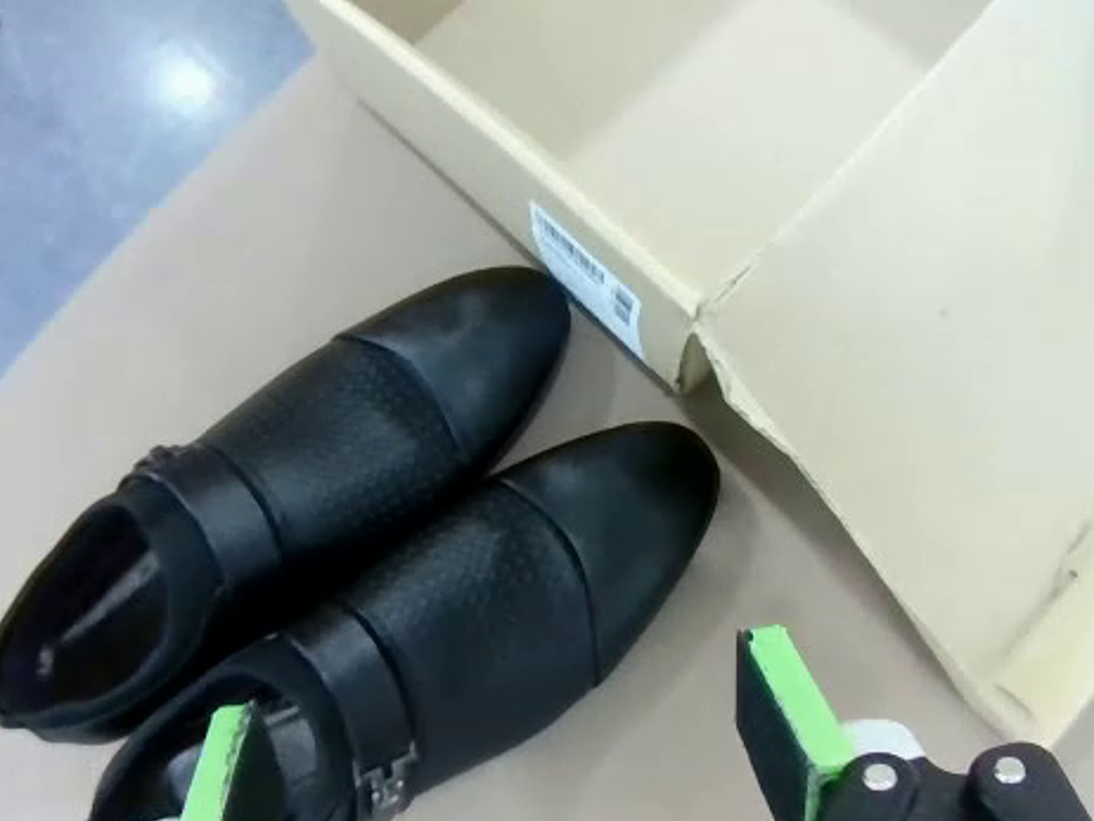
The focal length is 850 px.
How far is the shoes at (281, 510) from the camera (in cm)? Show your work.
Real span ≈ 7.3 cm
Opposite edges: (218, 423), (332, 580)
Span in the image = √((332 - 218)² + (580 - 423)²) = 194 px
Depth = focal length · real span / span in the image = 850 · 7.3 / 194 = 32.0 cm
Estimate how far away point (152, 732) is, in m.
0.282
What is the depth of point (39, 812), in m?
0.377
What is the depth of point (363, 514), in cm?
30.4
